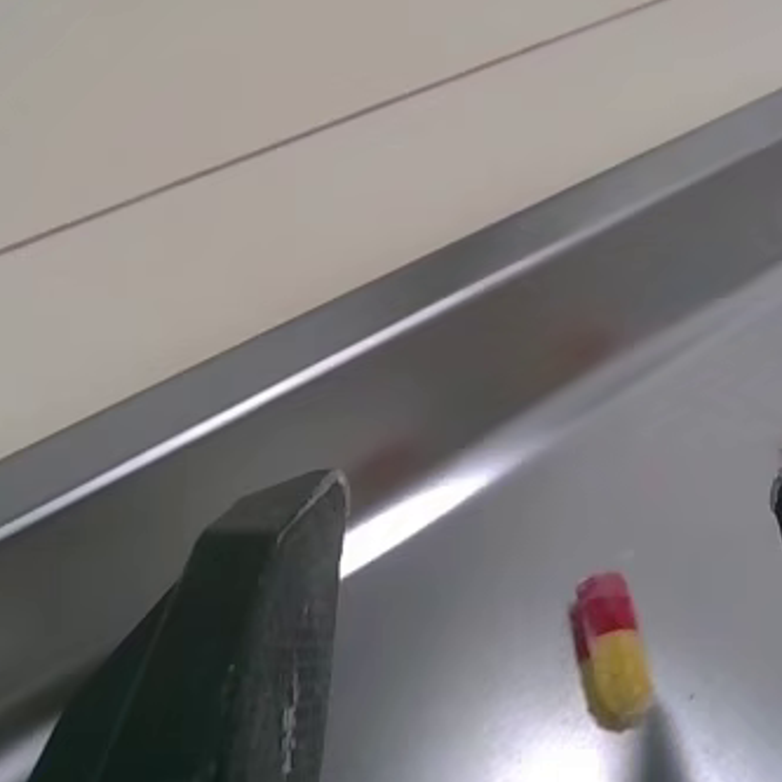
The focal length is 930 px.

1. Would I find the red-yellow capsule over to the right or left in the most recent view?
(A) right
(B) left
(A) right
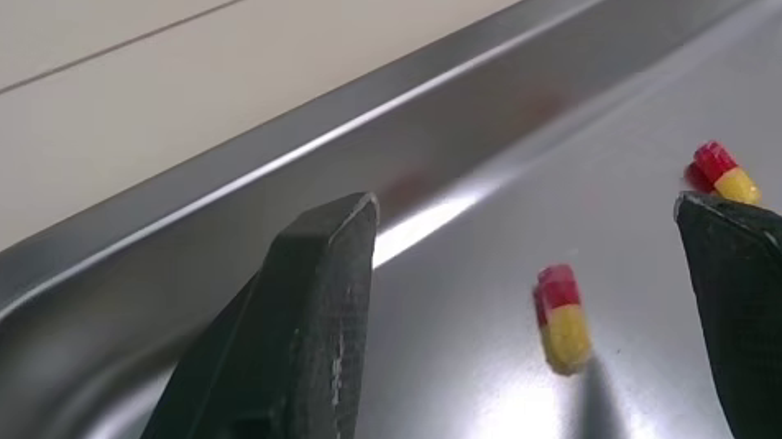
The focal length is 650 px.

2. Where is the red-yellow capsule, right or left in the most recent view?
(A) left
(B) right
(B) right
